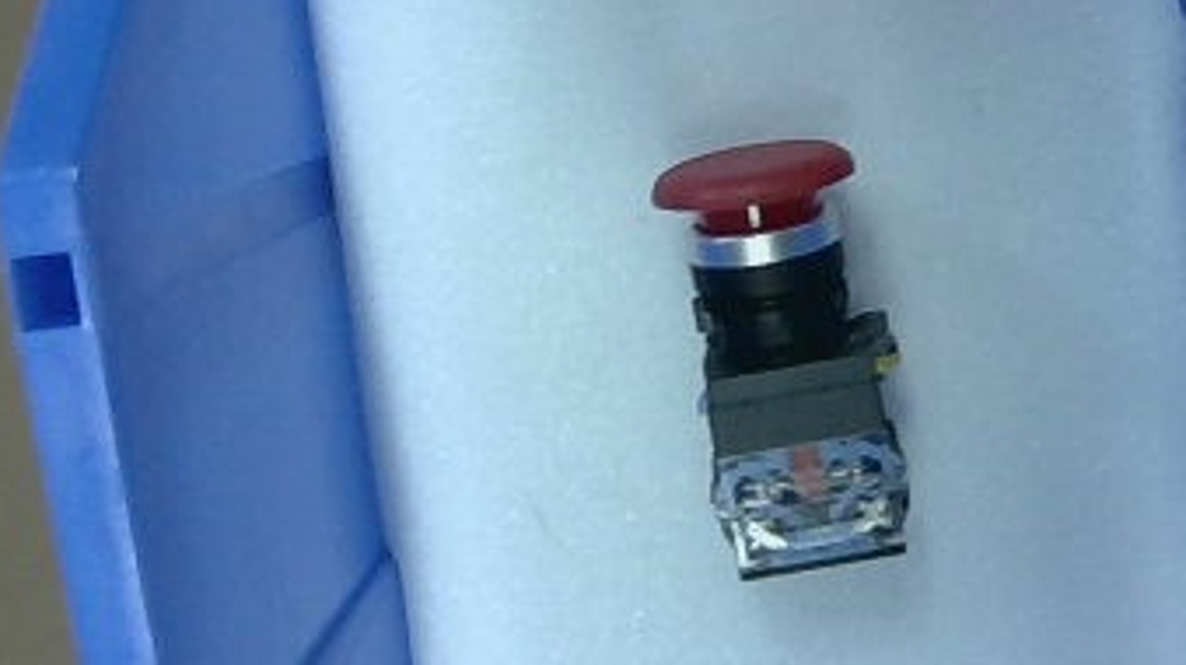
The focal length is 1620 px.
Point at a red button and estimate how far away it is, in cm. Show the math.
Position in the image: (757, 187)
Endpoints: (652, 197), (847, 178)
Apparent size = sqrt((847 - 652)**2 + (197 - 178)**2) = 196 px
Physical size ~ 3.6 cm
Distance from the camera = focal length * physical size / apparent size = 1620 * 3.6 / 196 = 29.8 cm
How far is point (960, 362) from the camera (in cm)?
32.7
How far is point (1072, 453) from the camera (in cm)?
32.8
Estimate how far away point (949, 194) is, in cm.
32.3
